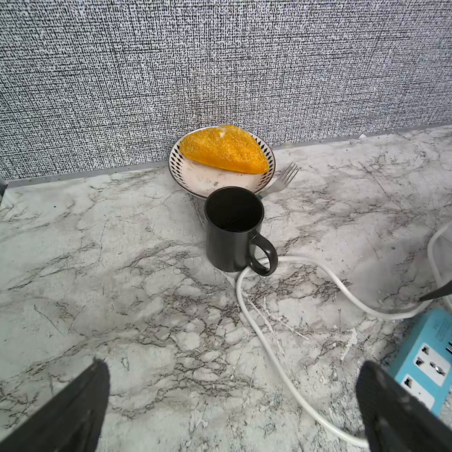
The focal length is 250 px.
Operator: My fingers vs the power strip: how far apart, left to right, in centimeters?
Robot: right by 22.6cm
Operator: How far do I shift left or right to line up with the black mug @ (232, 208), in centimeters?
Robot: right by 0.9cm
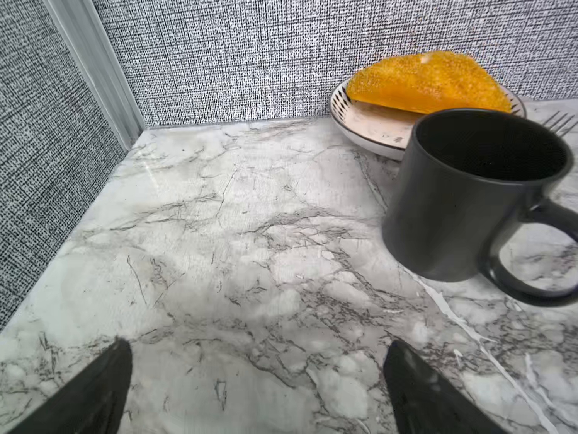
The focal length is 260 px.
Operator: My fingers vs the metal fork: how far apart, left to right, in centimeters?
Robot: right by 35.9cm
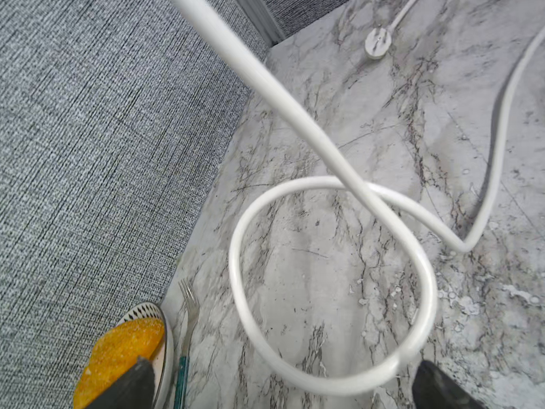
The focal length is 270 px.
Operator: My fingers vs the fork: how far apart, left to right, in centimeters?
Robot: left by 12.3cm
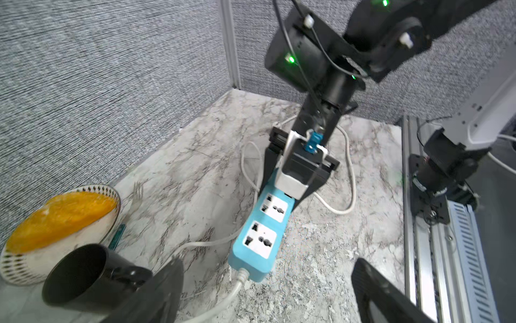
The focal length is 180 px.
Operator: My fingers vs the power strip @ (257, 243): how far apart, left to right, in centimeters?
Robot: left by 0.7cm
